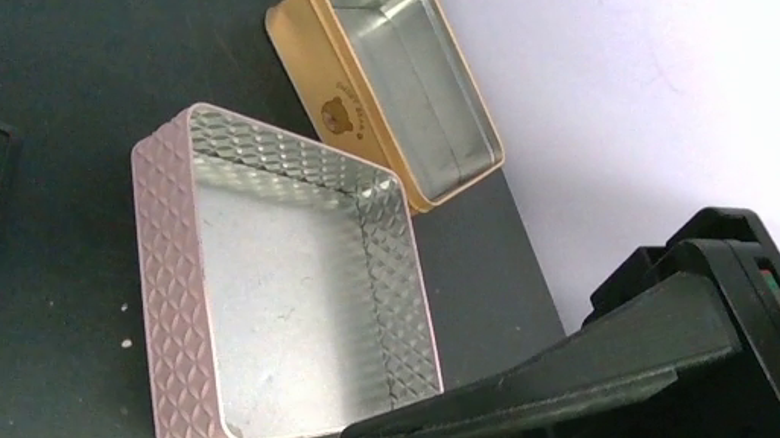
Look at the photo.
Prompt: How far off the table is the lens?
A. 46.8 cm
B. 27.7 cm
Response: B

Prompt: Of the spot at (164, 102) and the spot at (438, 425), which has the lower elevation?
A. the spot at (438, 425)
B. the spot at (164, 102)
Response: B

